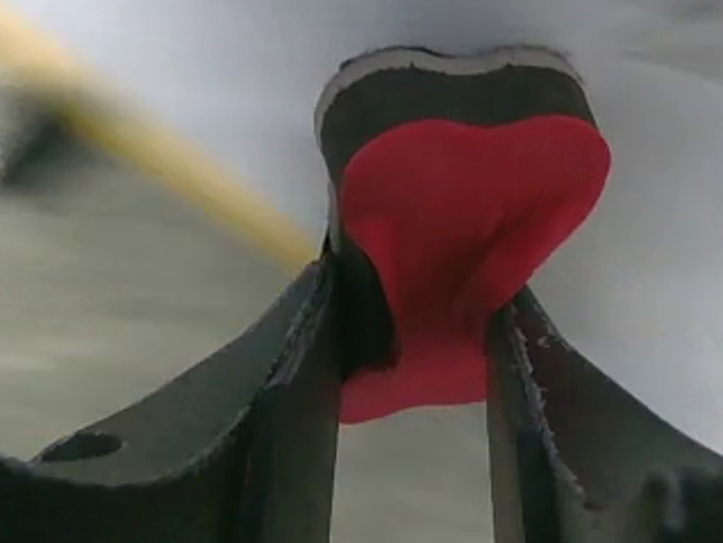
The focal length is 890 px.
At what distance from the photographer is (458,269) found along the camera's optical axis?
0.12 m

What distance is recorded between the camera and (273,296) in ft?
0.69

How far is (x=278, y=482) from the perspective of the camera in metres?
0.09

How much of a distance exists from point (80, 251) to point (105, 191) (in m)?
0.01

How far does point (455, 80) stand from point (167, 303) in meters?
0.11

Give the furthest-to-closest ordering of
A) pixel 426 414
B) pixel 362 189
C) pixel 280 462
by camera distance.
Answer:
pixel 426 414, pixel 362 189, pixel 280 462

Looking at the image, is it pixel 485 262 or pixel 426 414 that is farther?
pixel 426 414

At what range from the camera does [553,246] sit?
0.404 ft

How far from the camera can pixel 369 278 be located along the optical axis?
127mm

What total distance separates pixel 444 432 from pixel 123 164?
0.11m

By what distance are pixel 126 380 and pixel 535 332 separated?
12.5cm

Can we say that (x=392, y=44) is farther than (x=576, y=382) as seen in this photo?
Yes

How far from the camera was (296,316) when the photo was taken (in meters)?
0.12

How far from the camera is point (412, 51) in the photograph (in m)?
0.13

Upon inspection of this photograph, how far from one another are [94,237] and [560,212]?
0.373 feet

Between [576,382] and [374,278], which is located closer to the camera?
[576,382]

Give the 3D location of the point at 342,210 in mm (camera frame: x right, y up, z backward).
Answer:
(-2, 8, -119)

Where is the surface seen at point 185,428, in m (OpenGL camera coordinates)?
(-0.016, -0.014, -0.084)

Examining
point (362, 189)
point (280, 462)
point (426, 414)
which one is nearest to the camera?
point (280, 462)

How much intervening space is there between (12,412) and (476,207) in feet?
0.44

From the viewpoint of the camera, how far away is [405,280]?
12.5cm

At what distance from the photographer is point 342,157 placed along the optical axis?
115 millimetres

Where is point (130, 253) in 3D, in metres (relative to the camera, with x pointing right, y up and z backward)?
(-0.050, 0.004, -0.200)
